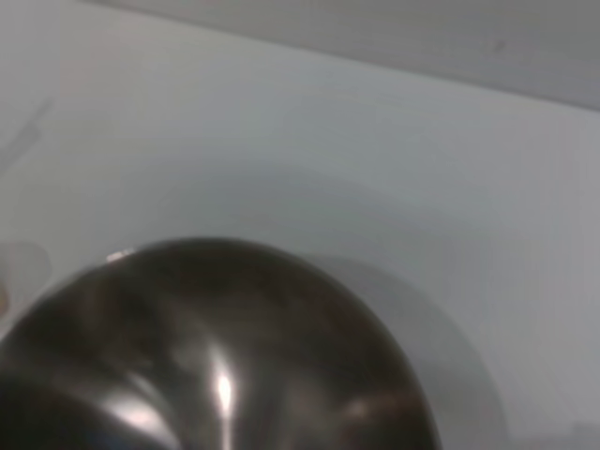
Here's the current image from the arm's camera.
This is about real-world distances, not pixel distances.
Q1. From the spot at pixel (128, 204), how far is the spot at pixel (574, 231)? Tell me briefly.
A1. Approximately 11.0 inches.

Q2. What distance separates the spot at pixel (502, 301) from the camera? Tell me briefly.
A2. Roughly 12.6 inches from the viewpoint.

Q3. Compute the depth of the spot at pixel (76, 139) in camera coordinates. Tell me briefly.
A3. 16.4 inches or so.

Q4. Please give distance of the spot at pixel (558, 187) from the spot at pixel (262, 128). Answer in a sentence.
A4. My estimate is 7.7 inches.

Q5. Tell me if the spot at pixel (574, 231) is beyond 6 inches from the camera. (yes/no)
A5. yes

Q6. What depth does the camera see the spot at pixel (537, 210) at? Answer in a sentence.
A6. It's roughly 13.5 inches from the lens.

